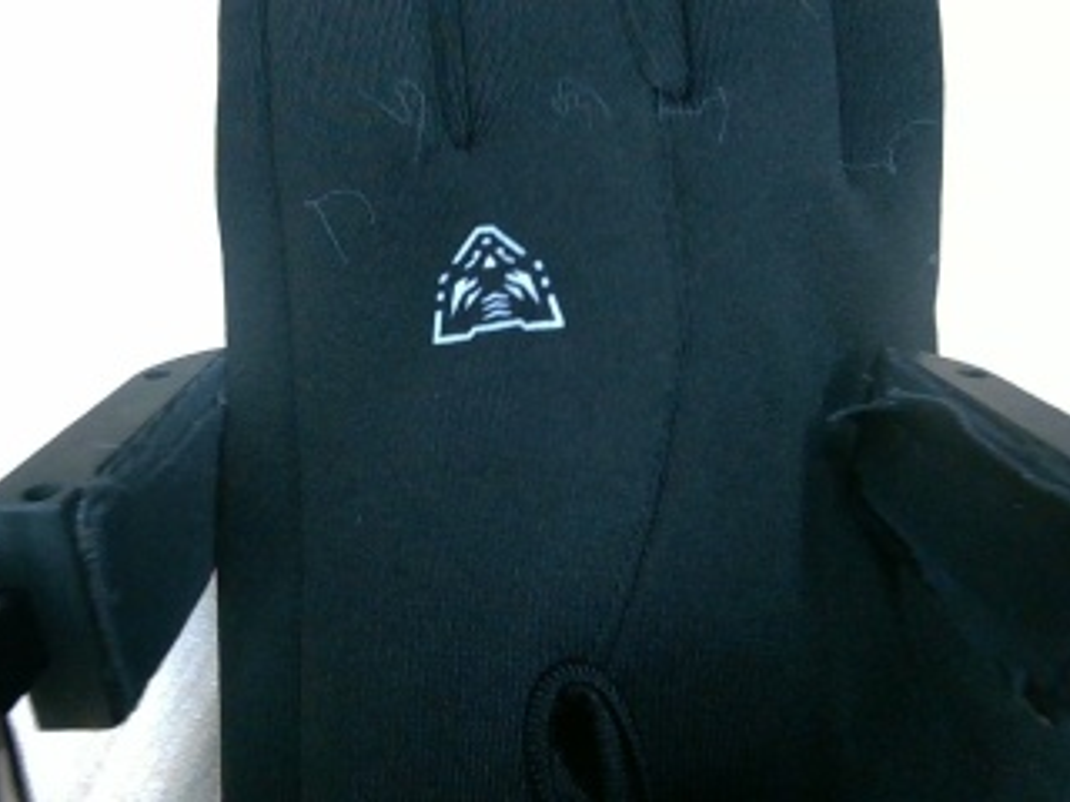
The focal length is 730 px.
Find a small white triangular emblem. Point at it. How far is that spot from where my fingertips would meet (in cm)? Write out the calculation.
Where the fingertips would meet: pixel (566, 414), depth ~ 11.2 cm
Small white triangular emblem: pixel (496, 292), depth ~ 9.8 cm
Ahead = object depth - fingertip depth = 9.8 - 11.2 = -1.4 cm
Right of the fingertips ~ -1.1 cm
Down from the fingertips ~ -1.7 cm
Straight-line distance = sqrt(ahead**2 + right**2 + down**2) = sqrt((-1.4)**2 + (-1.1)**2 + (-1.7)**2) = 2.5 cm
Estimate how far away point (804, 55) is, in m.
0.11
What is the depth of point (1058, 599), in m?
0.07
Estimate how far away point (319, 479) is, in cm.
9.4
